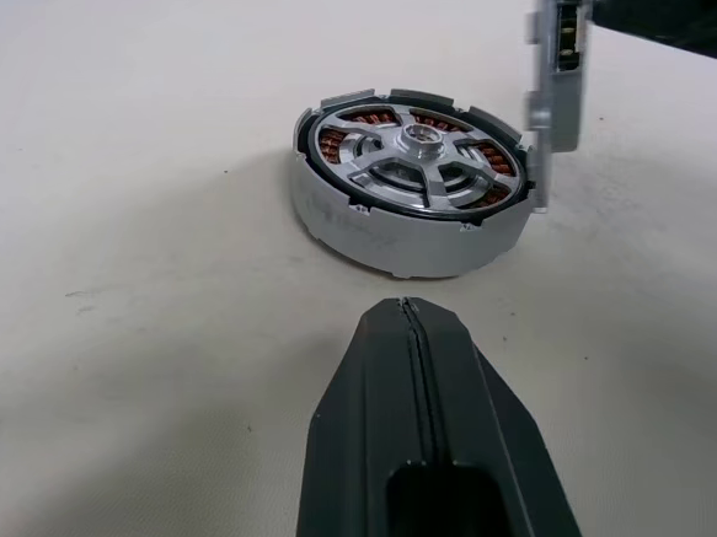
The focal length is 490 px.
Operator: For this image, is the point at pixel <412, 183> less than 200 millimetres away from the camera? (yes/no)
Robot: yes
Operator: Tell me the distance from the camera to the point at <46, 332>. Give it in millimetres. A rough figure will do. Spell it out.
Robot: one hundred thirty-one millimetres
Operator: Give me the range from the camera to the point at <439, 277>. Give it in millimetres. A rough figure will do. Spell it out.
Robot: one hundred sixty-seven millimetres
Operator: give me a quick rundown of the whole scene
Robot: A round silver part with a spoked top and copper windings sits on a pale, slightly marked surface. A dark tapered gripper points toward it from the bottom of the frame. At the upper right, a grey upright piece attached to something black comes in next to the round part.
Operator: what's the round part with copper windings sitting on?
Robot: a pale, flat surface
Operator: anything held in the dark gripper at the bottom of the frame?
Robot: No, its tips look closed with nothing visible between them.
